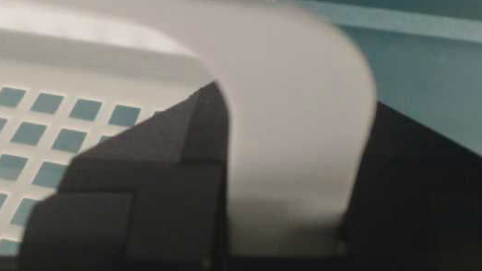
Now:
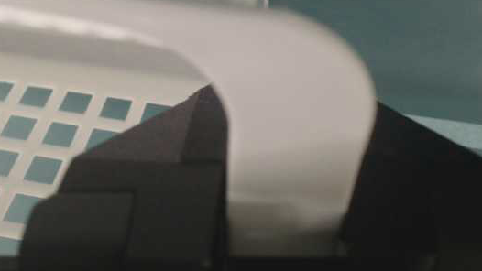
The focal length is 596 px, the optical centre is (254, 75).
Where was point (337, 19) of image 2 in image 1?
out of view
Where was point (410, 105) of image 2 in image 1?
[389, 2]
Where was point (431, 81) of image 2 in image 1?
out of view
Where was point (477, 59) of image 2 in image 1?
out of view
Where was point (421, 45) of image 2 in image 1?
out of view
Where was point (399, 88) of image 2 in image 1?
out of view
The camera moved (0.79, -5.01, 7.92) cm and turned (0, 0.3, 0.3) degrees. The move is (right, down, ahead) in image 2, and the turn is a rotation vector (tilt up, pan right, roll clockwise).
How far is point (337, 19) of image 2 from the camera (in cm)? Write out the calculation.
In image 1: out of view, so can't triangulate
Depth ≈ 21.6 cm
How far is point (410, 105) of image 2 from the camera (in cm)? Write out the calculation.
In image 1: (389, 2)
Lens distortion: small
With the camera's turn undone = (389, 2) rotated by (0, -0.3, -0.3) degrees = (385, 1)
Shift in y = 1 - 105 = -104 px
Pixels from centre = 1 - 75 = -74 px
Depth = (focal length × move down - pixels from centre × move ahead) / shift = (596 × (-5.01) - (-74) × 7.92) / (-104) = (-2985.96 - (-586.08)) / (-104) = -2399.88 / (-104) = 23.1 cm
